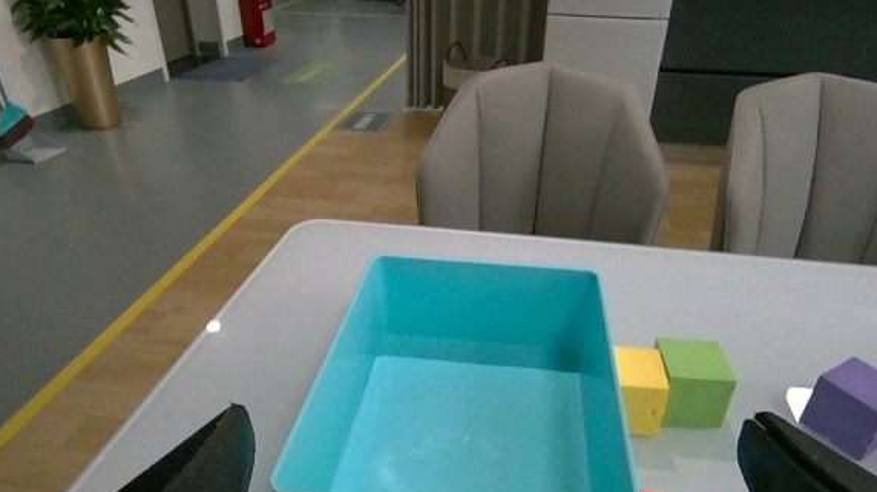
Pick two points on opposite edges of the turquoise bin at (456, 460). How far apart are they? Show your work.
Physical size ≈ 23.4 cm
Edge pixels: (304, 403), (628, 446)
Size in the image = √((628 − 304)² + (446 − 403)²) = 327 px
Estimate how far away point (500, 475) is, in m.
0.525
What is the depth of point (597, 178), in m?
0.983
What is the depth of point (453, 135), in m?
0.985
